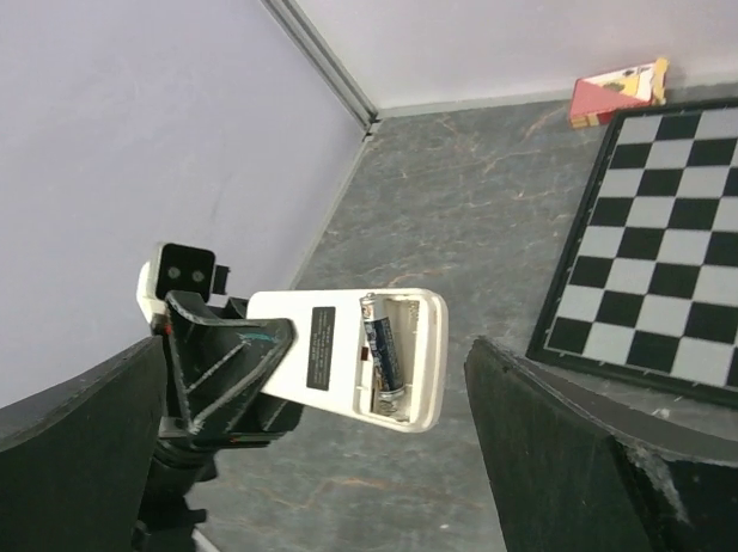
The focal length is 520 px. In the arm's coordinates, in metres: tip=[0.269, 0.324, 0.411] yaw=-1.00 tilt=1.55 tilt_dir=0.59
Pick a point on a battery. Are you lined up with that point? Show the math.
Battery: at (374, 313)
Going straight down, the gripper lands at: (415, 415)
Gap right in the image ~ -0.006 m
Gap up in the image ~ 0.039 m
Image right, in the arm's axes = (cos(yaw), sin(yaw)) = (cos(-1.00), sin(-1.00)) = (0.540, -0.841)
Image up, in the arm's axes = (-sin(yaw), cos(yaw)) = (0.841, 0.540)
Move = gap right * image right + gap up * image up = -0.006 * (0.540, -0.841) + 0.039 * (0.841, 0.540) = (0.030, 0.026) m
New position = tip + move = (0.269, 0.324) + (0.030, 0.026) = (0.299, 0.350) m
Distance to move = sqrt(0.030**2 + 0.026**2) = 0.040 m
Lined up (within 0.02 m)? 0.040 >= 0.02, so no
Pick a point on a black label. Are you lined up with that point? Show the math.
Black label: at (322, 319)
Going straight down, the gripper lands at: (415, 415)
Gap right in the image ~ -0.037 m
Gap up in the image ~ 0.053 m
Image right, in the arm's axes = (cos(yaw), sin(yaw)) = (cos(-1.00), sin(-1.00)) = (0.540, -0.841)
Image up, in the arm's axes = (-sin(yaw), cos(yaw)) = (0.841, 0.540)
Move = gap right * image right + gap up * image up = -0.037 * (0.540, -0.841) + 0.053 * (0.841, 0.540) = (0.025, 0.060) m
New position = tip + move = (0.269, 0.324) + (0.025, 0.060) = (0.294, 0.384) m
Distance to move = sqrt(0.025**2 + 0.060**2) = 0.065 m
Lined up (within 0.02 m)? 0.065 >= 0.02, so no
